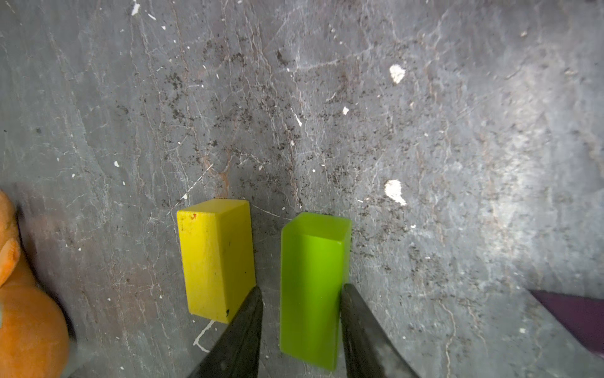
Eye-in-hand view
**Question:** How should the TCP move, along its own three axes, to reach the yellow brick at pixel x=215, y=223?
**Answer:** left 44 mm, then up 21 mm, then forward 25 mm

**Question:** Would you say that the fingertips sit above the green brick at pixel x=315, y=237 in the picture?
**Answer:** no

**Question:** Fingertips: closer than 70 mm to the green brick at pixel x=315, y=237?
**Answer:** yes

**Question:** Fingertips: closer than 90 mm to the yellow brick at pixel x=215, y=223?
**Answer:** yes

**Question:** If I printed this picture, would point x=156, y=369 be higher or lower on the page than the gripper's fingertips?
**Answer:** lower

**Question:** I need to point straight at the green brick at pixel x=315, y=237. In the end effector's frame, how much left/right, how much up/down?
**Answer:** right 6 mm, then up 30 mm

